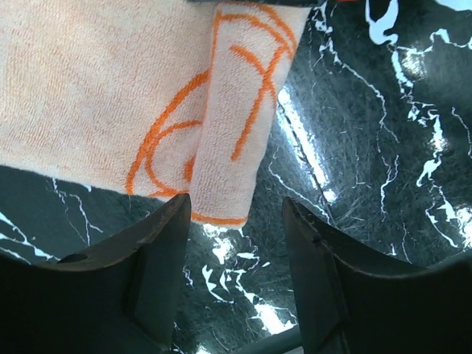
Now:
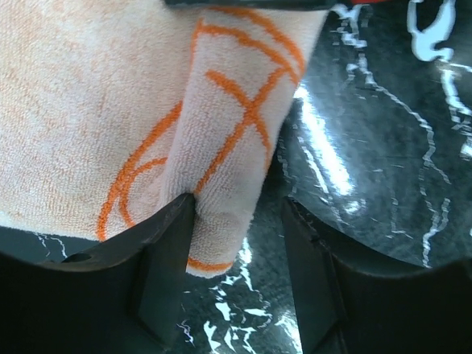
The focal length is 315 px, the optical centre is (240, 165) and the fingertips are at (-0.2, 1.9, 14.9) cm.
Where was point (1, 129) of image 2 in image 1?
[44, 97]
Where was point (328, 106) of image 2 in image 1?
[304, 79]
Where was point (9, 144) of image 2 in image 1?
[52, 110]
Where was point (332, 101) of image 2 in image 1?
[307, 75]
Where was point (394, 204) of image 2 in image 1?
[357, 160]
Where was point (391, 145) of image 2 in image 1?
[354, 111]
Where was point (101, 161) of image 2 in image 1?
[133, 123]
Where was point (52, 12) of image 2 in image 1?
out of view
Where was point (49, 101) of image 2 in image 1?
[88, 74]
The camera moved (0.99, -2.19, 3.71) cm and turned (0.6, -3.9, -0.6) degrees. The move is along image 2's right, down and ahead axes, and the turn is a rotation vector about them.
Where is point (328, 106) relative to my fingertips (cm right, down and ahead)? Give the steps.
Same point in image 1: (304, 79)
Lens distortion: small
Without the rotation = (304, 79) rotated by (-0.6, 3.9, 0.6) degrees = (327, 82)
Disparity in y = 82 - 106 = -24 px
Pixels from centre = 82 - 165 = -83 px
Depth = (focal length × move down - pixels from centre × move ahead) / disparity = (315 × (-2.19) - (-83) × 3.71) / (-24) = (-689.85 - (-307.93)) / (-24) = -381.92 / (-24) = 15.9 cm
Right of the camera = (x - centre x) × depth / focal length = (328 - 240) × 15.9 / 315 = 4.4 cm
Down from the camera = (y - centre y) × depth / focal length = (106 - 165) × 15.9 / 315 = -3.0 cm
From the fingertips = (right, down, depth) - fingertips = (4.4, -3.0, 15.9) - (-0.2, 1.9, 14.9) = (4.6, -4.9, 1.0) cm
Between the fingers? no
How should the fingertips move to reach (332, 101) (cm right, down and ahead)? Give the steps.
Same point in image 1: (307, 75)
Lens distortion: small
Without the rotation = (307, 75) rotated by (-0.6, 3.9, 0.6) degrees = (330, 78)
Disparity in y = 78 - 101 = -23 px
Pixels from centre = 78 - 165 = -87 px
Depth = (focal length × move down - pixels from centre × move ahead) / disparity = (315 × (-2.19) - (-87) × 3.71) / (-23) = (-689.85 - (-322.77)) / (-23) = -367.08 / (-23) = 16.0 cm
Right of the camera = (x - centre x) × depth / focal length = (332 - 240) × 16.0 / 315 = 4.7 cm
Down from the camera = (y - centre y) × depth / focal length = (101 - 165) × 16.0 / 315 = -3.3 cm
From the fingertips = (right, down, depth) - fingertips = (4.7, -3.3, 16.0) - (-0.2, 1.9, 14.9) = (4.9, -5.2, 1.1) cm
Between the fingers? no
